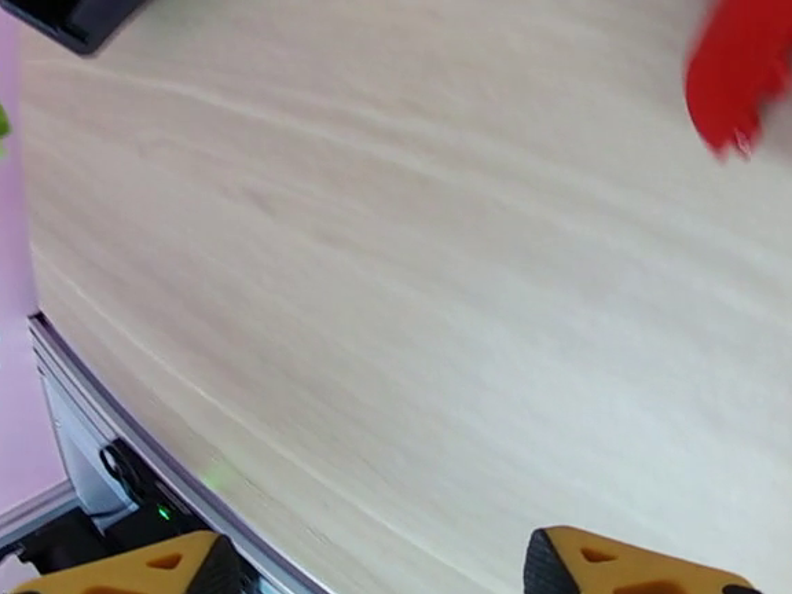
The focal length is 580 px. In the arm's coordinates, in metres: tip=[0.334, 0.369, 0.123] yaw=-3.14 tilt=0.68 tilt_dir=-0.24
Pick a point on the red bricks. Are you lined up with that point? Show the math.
Red bricks: pixel (759, 33)
Where the gripper would land if lowered straight down: (599, 335)
Gap right in the picture ≈ 0.042 m
Gap up in the picture ≈ 0.094 m
Picture right, in the arm's axes = (cos(yaw), sin(yaw)) = (cos(-3.14), sin(-3.14)) = (-1.000, -0.002)
Picture up, in the arm's axes = (-sin(yaw), cos(yaw)) = (0.002, -1.000)
Move = gap right * picture right + gap up * picture up = 0.042 * (-1.000, -0.002) + 0.094 * (0.002, -1.000) = (-0.042, -0.094) m
Goal = tip + move = (0.334, 0.369) + (-0.042, -0.094) = (0.292, 0.275) m
Length of the move = sqrt((-0.042)^2 + (-0.094)^2) = 0.103 m
Lined up (within 0.02 m)? 0.103 >= 0.02, so no
